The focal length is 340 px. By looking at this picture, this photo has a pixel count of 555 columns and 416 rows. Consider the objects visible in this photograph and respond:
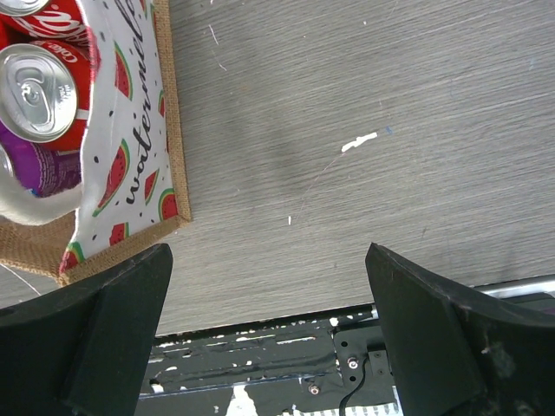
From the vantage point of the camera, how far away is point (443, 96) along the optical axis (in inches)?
10.64

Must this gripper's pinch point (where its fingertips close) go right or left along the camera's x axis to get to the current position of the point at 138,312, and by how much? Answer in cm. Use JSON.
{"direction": "left", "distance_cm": 4.3}

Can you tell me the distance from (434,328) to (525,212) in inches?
10.32

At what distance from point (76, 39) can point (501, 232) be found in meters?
0.349

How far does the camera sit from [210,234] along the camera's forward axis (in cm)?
32.6

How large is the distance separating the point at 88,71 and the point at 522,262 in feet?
1.194

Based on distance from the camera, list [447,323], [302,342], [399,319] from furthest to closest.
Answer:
[302,342]
[399,319]
[447,323]

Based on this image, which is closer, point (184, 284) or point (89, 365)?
point (89, 365)

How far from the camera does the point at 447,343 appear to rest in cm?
8.1

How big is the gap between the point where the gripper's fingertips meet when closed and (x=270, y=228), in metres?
0.168

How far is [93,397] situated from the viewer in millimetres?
87

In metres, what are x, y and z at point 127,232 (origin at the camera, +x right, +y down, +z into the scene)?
(-0.098, 0.014, 0.228)

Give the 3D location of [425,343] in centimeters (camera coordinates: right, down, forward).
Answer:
(4.2, 3.6, 9.3)

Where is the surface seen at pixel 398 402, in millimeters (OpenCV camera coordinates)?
(127, 192, 340)

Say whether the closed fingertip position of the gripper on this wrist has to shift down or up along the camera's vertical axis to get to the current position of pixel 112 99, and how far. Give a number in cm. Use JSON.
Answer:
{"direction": "up", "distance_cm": 7.9}

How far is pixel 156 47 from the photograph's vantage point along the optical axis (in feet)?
0.861

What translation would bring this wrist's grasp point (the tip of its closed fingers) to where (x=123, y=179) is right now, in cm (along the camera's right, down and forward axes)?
(-9.0, -3.8, 6.0)

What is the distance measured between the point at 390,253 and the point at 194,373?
0.318 m

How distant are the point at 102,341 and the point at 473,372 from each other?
9.1 cm

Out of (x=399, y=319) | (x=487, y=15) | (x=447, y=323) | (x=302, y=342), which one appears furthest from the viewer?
(x=302, y=342)

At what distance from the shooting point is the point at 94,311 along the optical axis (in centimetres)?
8.7

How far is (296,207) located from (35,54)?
21.3 cm

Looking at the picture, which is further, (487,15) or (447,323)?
(487,15)

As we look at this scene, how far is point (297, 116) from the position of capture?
0.948ft

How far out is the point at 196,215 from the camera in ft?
1.061

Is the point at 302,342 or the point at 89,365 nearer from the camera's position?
the point at 89,365

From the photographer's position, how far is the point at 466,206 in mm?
289
